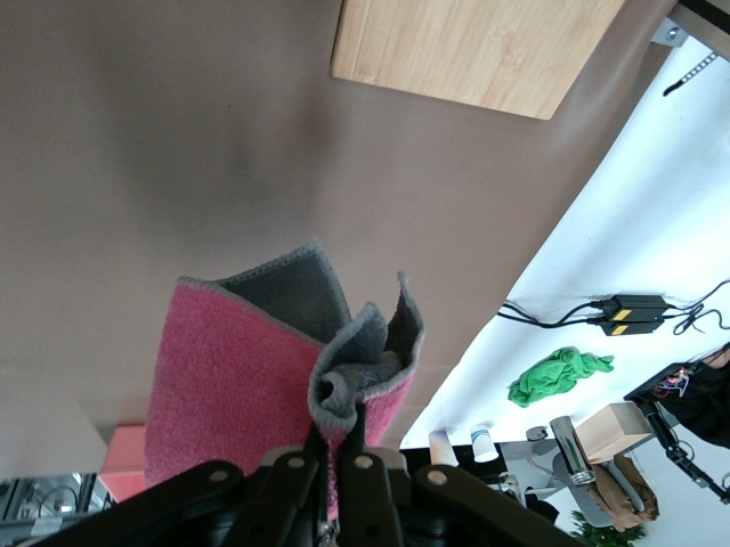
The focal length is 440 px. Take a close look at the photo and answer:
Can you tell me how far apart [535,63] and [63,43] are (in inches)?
16.35

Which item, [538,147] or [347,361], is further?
[538,147]

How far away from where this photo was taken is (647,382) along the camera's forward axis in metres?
1.177

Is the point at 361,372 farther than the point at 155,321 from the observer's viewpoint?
No

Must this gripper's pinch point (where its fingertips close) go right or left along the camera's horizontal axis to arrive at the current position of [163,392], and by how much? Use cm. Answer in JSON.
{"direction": "left", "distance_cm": 8.4}

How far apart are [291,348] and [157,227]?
415mm

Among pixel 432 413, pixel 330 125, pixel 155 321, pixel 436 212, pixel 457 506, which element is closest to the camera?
pixel 457 506

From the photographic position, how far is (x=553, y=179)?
21.88 inches

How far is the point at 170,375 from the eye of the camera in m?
0.202

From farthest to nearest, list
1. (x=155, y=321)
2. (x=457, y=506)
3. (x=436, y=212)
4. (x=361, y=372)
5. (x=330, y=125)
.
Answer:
(x=155, y=321) → (x=436, y=212) → (x=330, y=125) → (x=361, y=372) → (x=457, y=506)

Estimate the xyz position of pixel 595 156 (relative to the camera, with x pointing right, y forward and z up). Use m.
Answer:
(0.278, 0.537, 0.149)

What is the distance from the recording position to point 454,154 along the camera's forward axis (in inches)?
19.82

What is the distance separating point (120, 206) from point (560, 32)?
485 mm

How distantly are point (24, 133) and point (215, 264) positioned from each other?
0.795ft

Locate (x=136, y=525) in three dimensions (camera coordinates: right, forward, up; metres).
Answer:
(-0.049, 0.092, -0.052)

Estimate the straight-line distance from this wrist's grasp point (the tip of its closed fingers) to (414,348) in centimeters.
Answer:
4.6

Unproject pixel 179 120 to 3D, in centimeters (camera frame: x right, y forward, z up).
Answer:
(-18.2, 42.3, 15.2)

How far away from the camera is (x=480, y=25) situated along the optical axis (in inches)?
15.27

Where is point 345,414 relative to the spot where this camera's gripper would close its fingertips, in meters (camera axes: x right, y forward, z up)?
(0.003, -0.024, 0.019)

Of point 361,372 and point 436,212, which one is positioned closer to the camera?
point 361,372

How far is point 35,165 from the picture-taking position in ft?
1.437

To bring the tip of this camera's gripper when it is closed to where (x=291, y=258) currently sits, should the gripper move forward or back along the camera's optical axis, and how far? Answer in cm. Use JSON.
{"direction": "forward", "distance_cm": 5.3}

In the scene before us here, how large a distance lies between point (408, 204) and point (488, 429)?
0.946 metres

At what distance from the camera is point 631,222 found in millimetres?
653

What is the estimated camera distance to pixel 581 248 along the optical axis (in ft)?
2.248

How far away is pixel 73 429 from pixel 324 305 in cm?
94.8

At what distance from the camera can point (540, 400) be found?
116.1 cm
